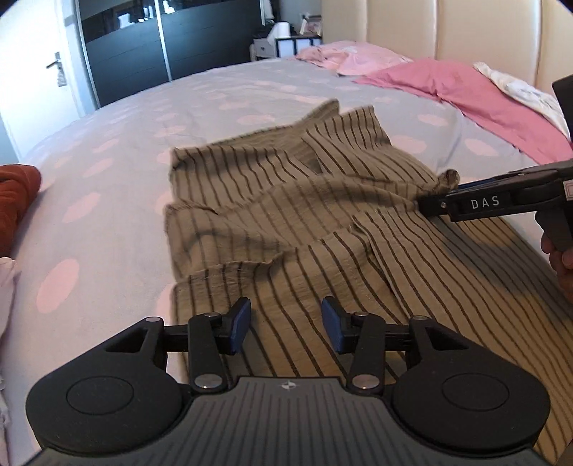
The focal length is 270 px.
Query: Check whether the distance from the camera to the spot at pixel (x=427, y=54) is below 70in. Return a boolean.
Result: True
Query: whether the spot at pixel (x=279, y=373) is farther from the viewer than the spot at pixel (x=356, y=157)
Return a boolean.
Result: False
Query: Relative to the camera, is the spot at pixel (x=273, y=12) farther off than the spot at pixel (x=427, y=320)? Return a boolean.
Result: True
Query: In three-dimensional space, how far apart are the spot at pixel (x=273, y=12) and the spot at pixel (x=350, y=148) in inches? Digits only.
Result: 96.7
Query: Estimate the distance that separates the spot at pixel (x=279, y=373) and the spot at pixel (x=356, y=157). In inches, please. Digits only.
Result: 8.4
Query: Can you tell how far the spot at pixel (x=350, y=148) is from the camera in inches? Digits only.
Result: 11.0
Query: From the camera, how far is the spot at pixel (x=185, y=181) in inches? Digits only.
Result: 10.1
